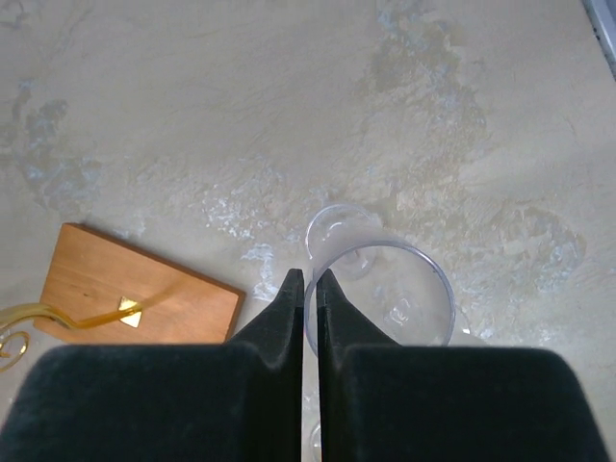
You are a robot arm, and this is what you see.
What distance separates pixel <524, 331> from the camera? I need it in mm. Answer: 328 mm.
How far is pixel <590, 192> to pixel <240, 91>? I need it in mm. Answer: 333 mm.
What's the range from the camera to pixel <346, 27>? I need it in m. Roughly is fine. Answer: 0.36 m.
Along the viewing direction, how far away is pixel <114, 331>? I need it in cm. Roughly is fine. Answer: 38 cm.
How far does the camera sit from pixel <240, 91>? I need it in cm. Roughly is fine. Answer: 38 cm.
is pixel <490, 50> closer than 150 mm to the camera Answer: No.
